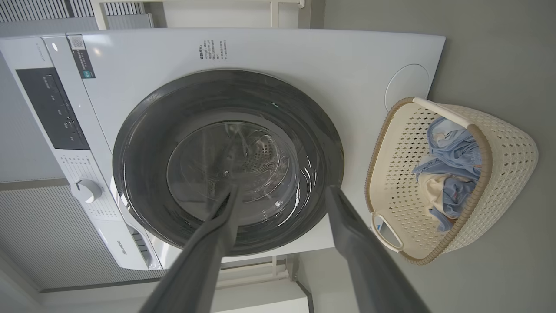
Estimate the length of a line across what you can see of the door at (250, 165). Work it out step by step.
Physical span: about 44.7 cm
Endpoints: (116, 141), (341, 182)
Span in the image = sqrt((341 - 116)^2 + (182 - 141)^2) = 229 px
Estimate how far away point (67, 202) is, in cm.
155.7
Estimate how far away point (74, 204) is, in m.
1.582
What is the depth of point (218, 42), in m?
0.350
